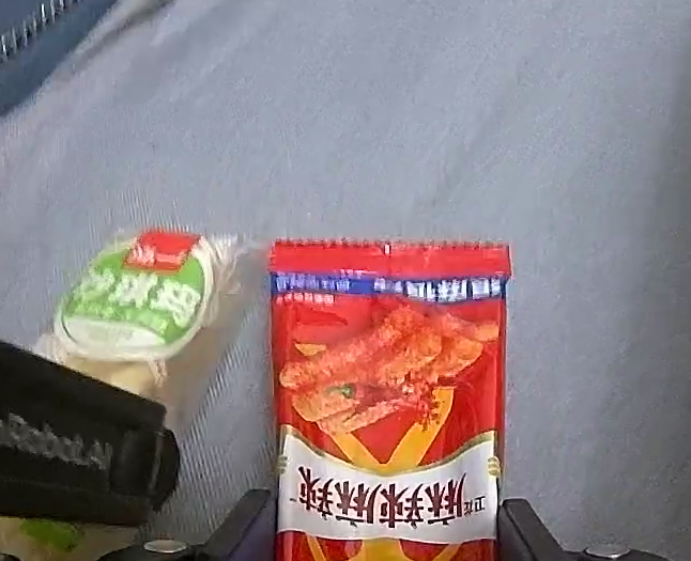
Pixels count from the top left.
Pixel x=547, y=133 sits 28.9 centimetres from the camera.
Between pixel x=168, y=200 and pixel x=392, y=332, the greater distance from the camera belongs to pixel x=168, y=200.
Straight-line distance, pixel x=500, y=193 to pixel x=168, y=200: 11.4 centimetres.
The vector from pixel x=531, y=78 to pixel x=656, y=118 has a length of 5.4 centimetres.
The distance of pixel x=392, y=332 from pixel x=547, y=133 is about 17.9 centimetres.
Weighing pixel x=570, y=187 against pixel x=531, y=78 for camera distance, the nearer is pixel x=570, y=187.
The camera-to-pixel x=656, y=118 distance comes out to 29.6 centimetres.
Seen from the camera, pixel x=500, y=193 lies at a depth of 26.6 centimetres.
